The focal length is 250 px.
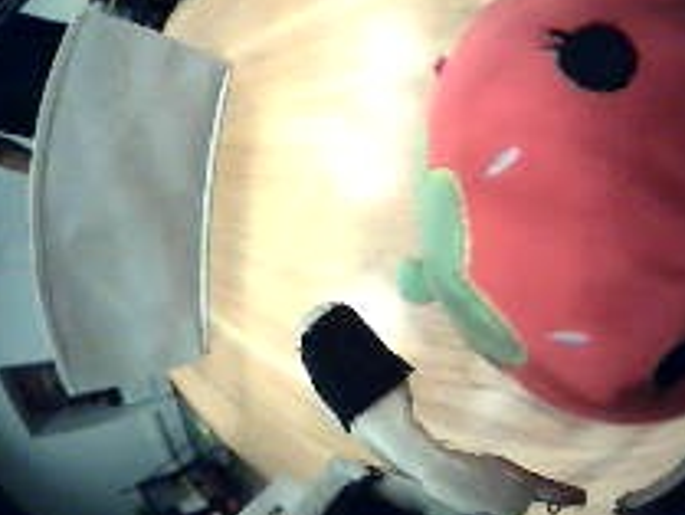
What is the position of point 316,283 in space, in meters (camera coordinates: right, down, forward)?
(-0.017, 0.017, 0.158)

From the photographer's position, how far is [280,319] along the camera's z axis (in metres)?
0.182

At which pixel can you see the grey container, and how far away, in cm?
(129, 214), 15.8 cm

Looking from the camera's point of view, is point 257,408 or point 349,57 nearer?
point 349,57

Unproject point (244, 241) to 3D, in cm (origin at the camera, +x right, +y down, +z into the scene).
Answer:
(-8.1, -1.2, 19.5)

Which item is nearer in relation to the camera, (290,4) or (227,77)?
(290,4)

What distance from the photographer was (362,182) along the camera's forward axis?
12.9cm

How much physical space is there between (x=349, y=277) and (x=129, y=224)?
0.180m

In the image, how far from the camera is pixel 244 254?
19.6 centimetres

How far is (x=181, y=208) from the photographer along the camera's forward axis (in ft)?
0.645

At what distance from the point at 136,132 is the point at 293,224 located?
151 millimetres

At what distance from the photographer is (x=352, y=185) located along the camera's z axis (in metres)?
0.133

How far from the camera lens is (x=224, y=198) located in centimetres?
20.5

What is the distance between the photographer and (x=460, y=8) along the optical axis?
0.079 m

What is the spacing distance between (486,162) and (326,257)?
0.123 m

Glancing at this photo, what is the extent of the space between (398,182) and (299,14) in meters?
0.164

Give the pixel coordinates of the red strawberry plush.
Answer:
(607, 182)

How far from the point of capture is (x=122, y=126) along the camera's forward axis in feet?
0.427
